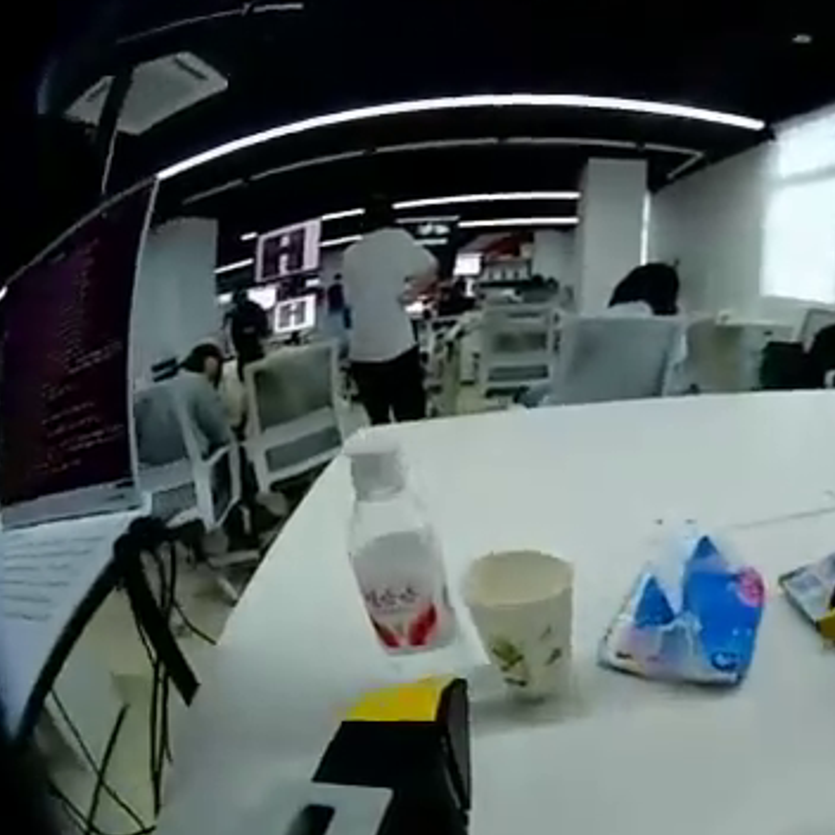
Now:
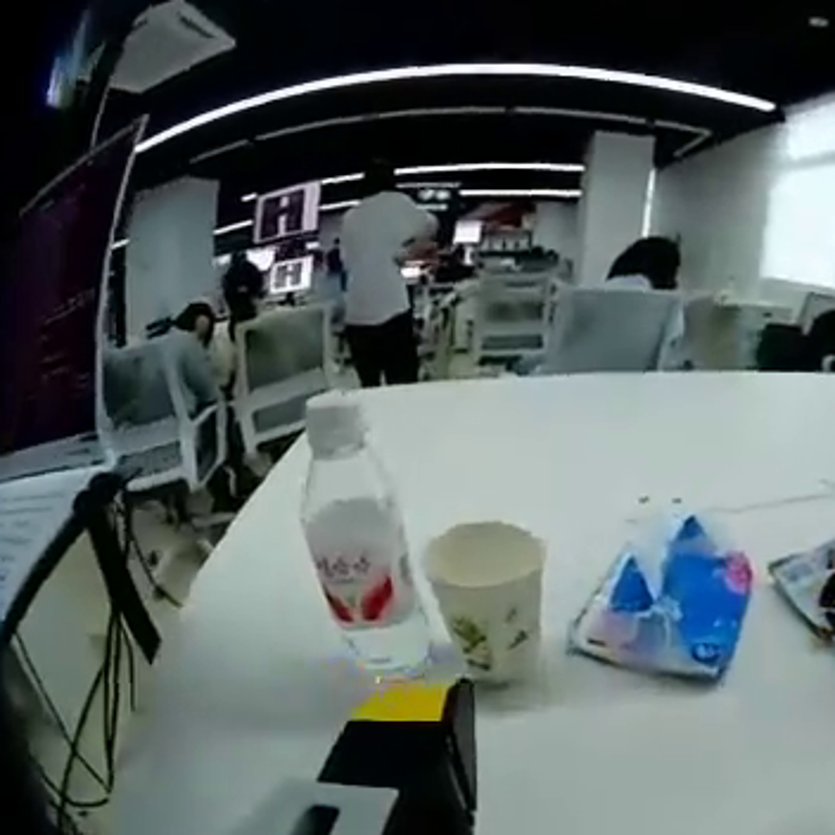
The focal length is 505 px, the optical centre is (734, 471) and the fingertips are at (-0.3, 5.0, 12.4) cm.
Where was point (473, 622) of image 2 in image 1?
[510, 643]
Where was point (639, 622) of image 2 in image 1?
[662, 635]
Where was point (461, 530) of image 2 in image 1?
[494, 557]
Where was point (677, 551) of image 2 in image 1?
[693, 569]
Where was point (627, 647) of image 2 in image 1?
[653, 659]
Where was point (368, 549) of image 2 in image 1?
[413, 579]
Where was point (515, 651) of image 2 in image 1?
[551, 667]
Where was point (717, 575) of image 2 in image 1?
[731, 589]
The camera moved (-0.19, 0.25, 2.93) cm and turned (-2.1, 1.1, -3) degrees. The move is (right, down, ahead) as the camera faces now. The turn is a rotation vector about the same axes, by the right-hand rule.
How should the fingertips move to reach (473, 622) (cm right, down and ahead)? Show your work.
Same point in image 1: (510, 643)
Lens distortion: too large to triangulate
Estimated depth ≈ 23.3 cm
Right of the camera ≈ -13.9 cm
Down from the camera ≈ 8.0 cm
From the fingertips = (right, down, depth) - fingertips = (-13.9, 8.0, 23.3) - (-0.3, 5.0, 12.4) = (-13.6, 3.0, 10.9) cm
Between the fingers? no
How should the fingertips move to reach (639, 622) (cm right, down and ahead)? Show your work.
Same point in image 1: (662, 635)
Lens distortion: too large to triangulate
Estimated depth ≈ 28.6 cm
Right of the camera ≈ -5.6 cm
Down from the camera ≈ 9.0 cm
From the fingertips = (right, down, depth) - fingertips = (-5.6, 9.0, 28.6) - (-0.3, 5.0, 12.4) = (-5.3, 4.0, 16.2) cm
Between the fingers? no
